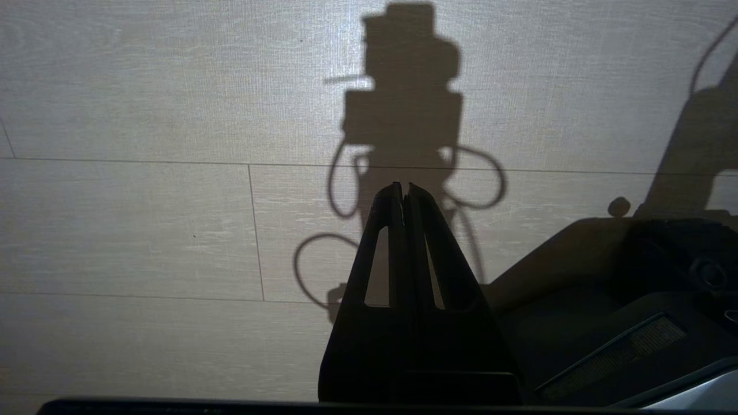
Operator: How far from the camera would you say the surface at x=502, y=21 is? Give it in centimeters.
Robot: 37.9 centimeters
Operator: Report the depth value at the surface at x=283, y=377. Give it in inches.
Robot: 22.7 inches
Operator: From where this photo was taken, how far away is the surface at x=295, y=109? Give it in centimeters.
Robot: 41.8 centimeters
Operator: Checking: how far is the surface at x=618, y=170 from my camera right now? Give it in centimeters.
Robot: 43.7 centimeters
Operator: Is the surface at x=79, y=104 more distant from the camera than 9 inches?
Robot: Yes
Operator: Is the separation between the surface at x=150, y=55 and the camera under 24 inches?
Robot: Yes
